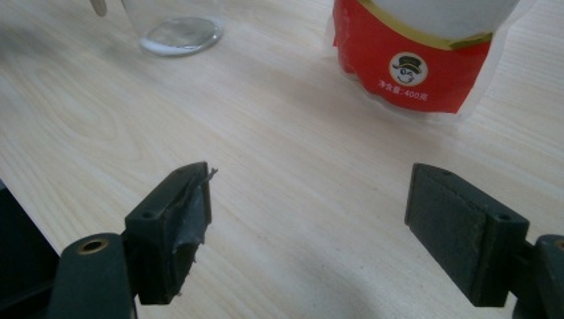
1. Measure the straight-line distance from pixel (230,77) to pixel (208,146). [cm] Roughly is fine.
7 centimeters
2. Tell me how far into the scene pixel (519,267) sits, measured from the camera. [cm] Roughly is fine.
6 centimeters
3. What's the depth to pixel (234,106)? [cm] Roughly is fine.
21 centimeters
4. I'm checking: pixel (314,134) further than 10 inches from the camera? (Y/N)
N
